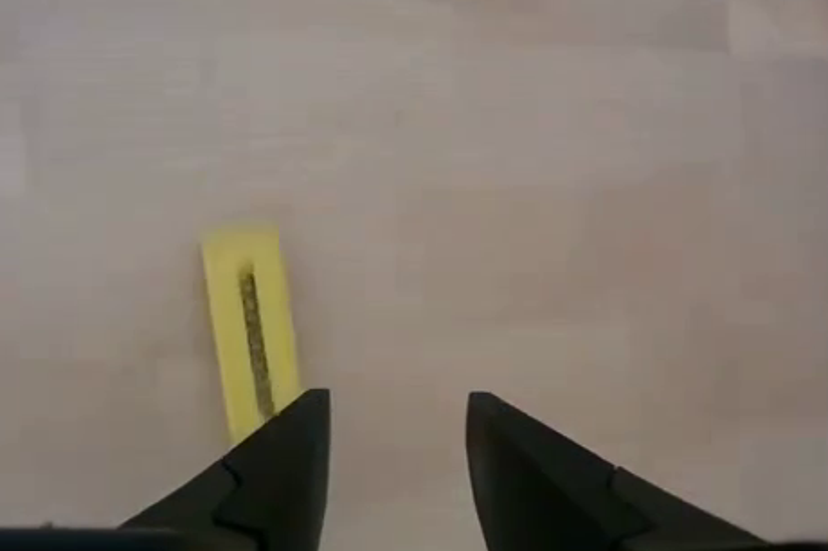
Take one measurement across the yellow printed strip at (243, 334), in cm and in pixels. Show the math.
True size ≈ 2.1 cm
Edge pixels: (215, 338), (292, 328)
Size in the image = √((292 − 215)² + (338 − 328)²) = 78 px
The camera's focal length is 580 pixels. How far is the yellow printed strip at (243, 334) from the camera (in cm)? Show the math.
Distance = focal length × true size ÷ size in the image = 580 × 2.1 ÷ 78 = 15.6 cm
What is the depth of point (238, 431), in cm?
15.9
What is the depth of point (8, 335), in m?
0.151
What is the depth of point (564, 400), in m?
0.195
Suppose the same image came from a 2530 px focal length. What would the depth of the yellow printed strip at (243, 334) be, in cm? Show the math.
Distance = focal length × true size ÷ size in the image = 2530 × 2.1 ÷ 78 = 68.1 cm
